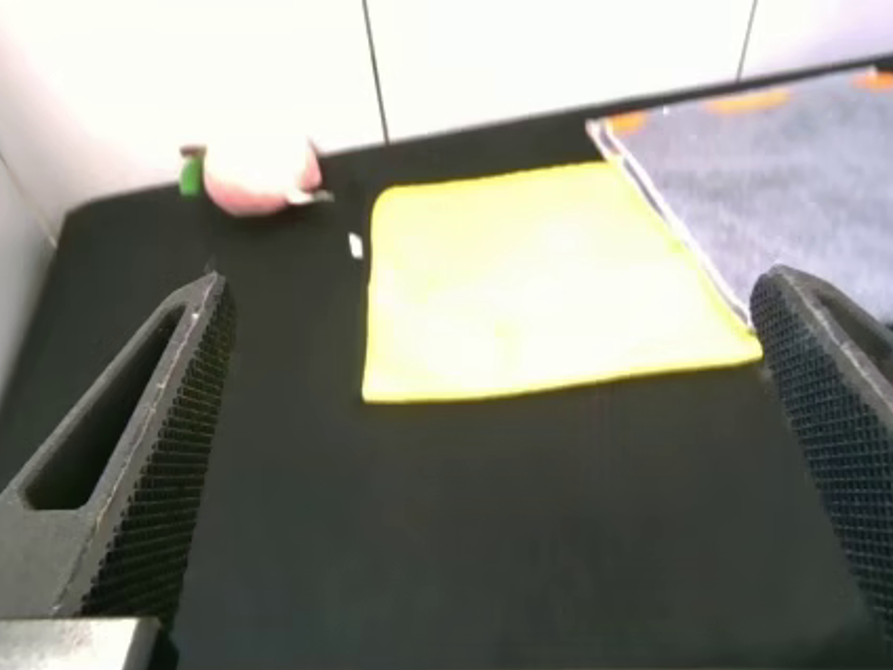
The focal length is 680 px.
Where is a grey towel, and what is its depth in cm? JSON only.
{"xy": [837, 182], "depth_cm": 62.5}
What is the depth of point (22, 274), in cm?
65.7
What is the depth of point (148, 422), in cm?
9.6
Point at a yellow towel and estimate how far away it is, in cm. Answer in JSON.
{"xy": [542, 293], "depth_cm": 56.1}
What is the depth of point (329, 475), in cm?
46.7
